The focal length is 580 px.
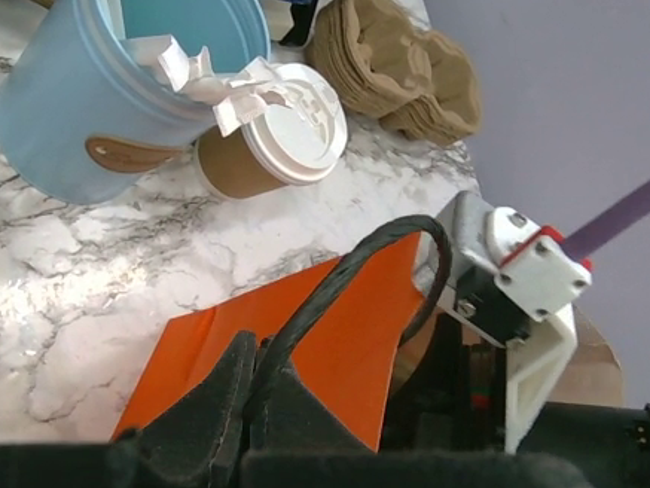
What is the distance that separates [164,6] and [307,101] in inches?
4.71

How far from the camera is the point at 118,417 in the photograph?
370mm

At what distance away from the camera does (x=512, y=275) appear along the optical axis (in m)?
0.17

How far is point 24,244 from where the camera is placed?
1.168 ft

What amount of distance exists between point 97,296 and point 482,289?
0.29 m

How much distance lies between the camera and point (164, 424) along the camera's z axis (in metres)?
0.09

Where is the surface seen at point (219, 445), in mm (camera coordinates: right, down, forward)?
(-14, 28, 78)

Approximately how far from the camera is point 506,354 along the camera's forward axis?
0.620 feet

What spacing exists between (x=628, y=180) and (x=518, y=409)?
0.60m

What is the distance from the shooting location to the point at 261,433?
0.272 ft

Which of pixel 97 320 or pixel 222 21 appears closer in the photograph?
pixel 222 21

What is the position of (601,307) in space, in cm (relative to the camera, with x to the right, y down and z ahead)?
(34.2, 7.9, 74.1)

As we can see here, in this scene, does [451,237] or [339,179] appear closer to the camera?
[451,237]

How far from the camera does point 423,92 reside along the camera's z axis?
58.2 centimetres

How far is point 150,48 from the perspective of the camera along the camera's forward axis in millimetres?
242

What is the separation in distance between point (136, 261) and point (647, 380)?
24.62 inches
